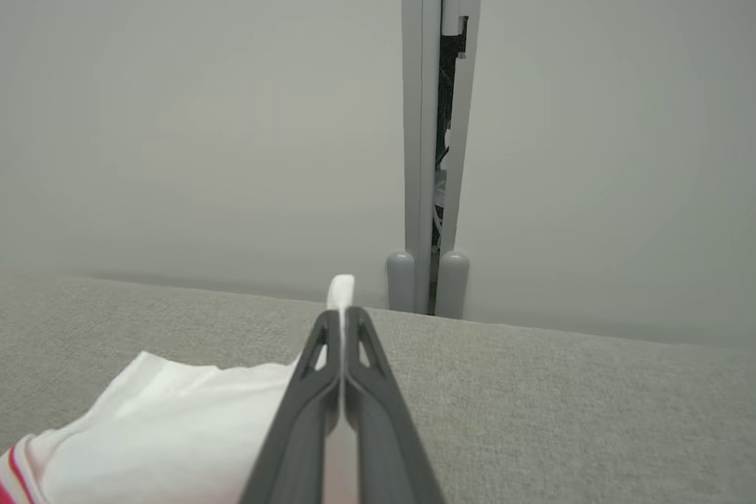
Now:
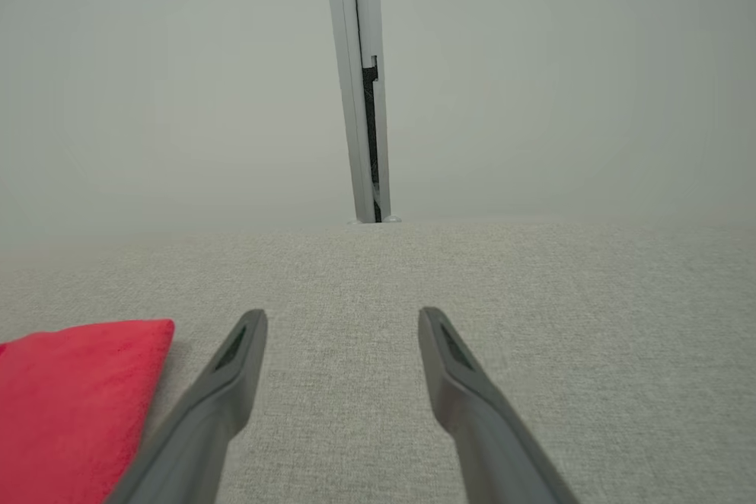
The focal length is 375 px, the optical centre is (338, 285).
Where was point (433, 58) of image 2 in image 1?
[566, 24]
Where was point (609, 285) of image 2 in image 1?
out of view
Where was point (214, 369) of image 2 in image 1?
on the gripper
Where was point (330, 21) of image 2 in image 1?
out of view
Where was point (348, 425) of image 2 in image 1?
out of view
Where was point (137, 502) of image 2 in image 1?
on the gripper
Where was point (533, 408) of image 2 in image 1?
out of view
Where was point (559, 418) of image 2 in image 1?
out of view
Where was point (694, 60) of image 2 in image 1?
out of view
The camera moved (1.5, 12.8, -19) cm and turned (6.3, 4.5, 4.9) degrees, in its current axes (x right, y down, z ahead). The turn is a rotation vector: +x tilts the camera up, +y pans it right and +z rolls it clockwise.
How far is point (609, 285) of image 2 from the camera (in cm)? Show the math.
Match in image 1: out of view, so can't triangulate
Estimated depth ≈ 26.3 cm
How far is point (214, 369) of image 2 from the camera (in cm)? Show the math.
Match in image 1: it moves with the camera, so can't triangulate
Estimated depth ≈ 8.5 cm
